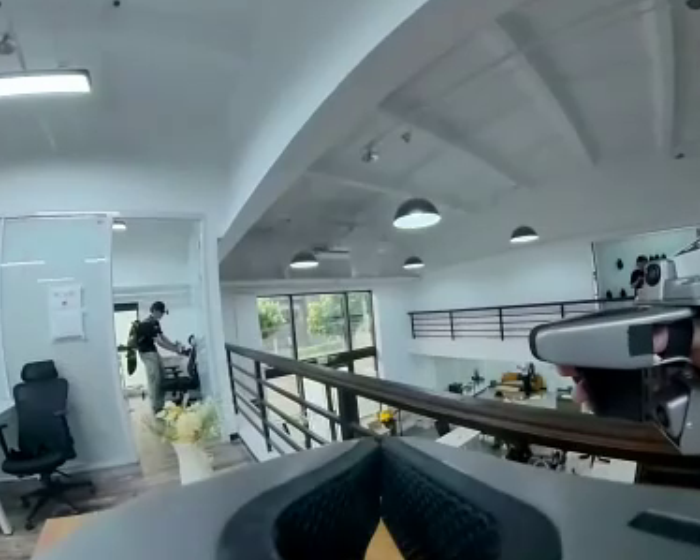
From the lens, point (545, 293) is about 570.7 centimeters away.
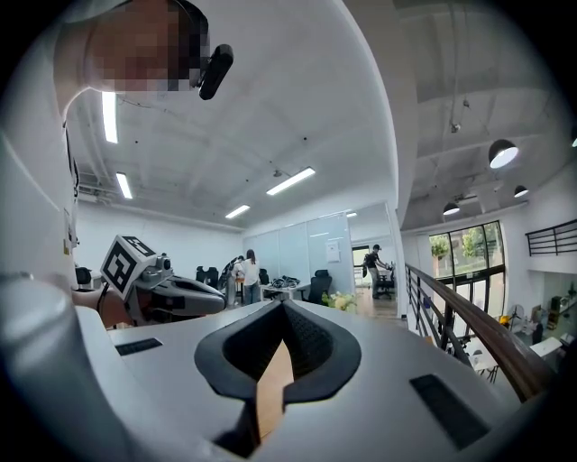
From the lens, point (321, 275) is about 309.6 centimeters away.
